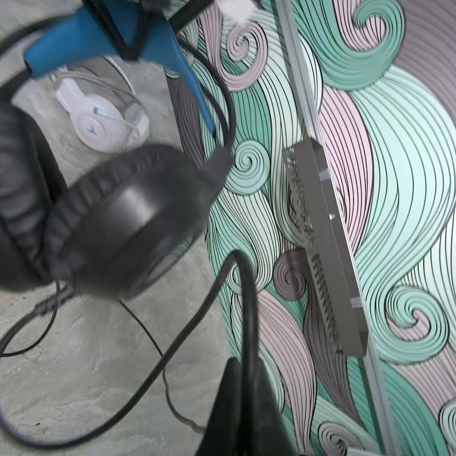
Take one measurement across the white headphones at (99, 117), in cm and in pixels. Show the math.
Physical size ≈ 9.1 cm
Opposite edges: (88, 146), (107, 99)
Apparent size = sqrt((107 - 88)^2 + (146 - 99)^2) = 51 px
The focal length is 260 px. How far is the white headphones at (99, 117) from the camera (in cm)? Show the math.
Distance = focal length * physical size / apparent size = 260 * 9.1 / 51 = 46.4 cm
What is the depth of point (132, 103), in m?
0.634
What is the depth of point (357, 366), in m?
0.619
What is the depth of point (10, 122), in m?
0.128
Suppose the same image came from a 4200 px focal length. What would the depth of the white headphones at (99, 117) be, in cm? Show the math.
Distance = focal length * physical size / apparent size = 4200 * 9.1 / 51 = 749.4 cm
